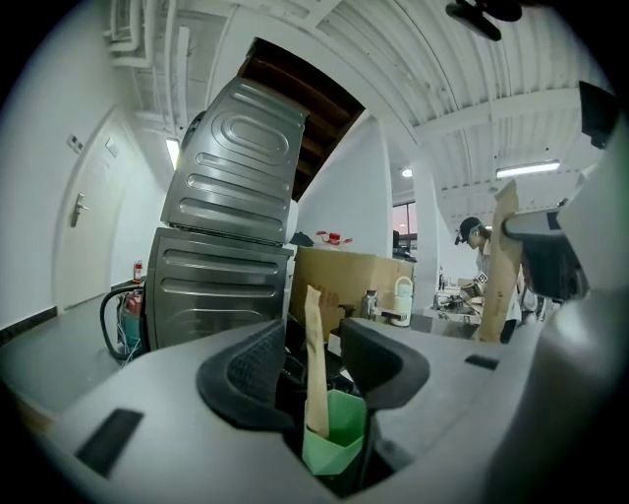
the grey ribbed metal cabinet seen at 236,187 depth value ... 0.49 metres
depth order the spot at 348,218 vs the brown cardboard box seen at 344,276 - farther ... the spot at 348,218
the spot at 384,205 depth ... 1.12 metres
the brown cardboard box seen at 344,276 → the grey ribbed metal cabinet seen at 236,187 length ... 0.57 metres
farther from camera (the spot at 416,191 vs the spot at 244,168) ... the spot at 416,191
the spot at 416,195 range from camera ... 1.65 metres
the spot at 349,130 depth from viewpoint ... 1.39 metres
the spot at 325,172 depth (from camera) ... 1.85 metres
